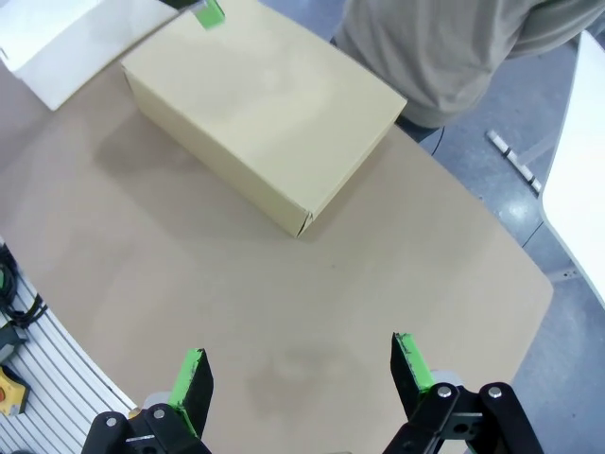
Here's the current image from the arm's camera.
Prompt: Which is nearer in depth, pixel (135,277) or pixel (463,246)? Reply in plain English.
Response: Of pixel (135,277) and pixel (463,246), the camera is closer to pixel (135,277).

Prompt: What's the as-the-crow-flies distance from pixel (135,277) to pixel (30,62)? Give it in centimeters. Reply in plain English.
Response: As the crow flies, pixel (135,277) to pixel (30,62) is 37.3 centimetres.

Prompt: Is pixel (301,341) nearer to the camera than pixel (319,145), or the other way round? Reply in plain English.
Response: Of pixel (319,145) and pixel (301,341), the shallower in depth is pixel (319,145).

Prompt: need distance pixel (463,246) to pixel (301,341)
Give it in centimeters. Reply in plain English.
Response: The 3D distance between pixel (463,246) and pixel (301,341) comes to 30.1 centimetres.

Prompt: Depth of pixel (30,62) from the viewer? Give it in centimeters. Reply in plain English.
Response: By my estimate, pixel (30,62) is 35.6 centimetres from the camera.

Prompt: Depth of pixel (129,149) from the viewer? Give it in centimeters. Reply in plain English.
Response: Pixel (129,149) lies at roughly 48.7 centimetres from the camera.

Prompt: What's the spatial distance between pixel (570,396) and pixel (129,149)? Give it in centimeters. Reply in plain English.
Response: Pixel (570,396) and pixel (129,149) are 224.1 centimetres apart.

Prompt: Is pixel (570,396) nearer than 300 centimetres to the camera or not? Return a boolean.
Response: true

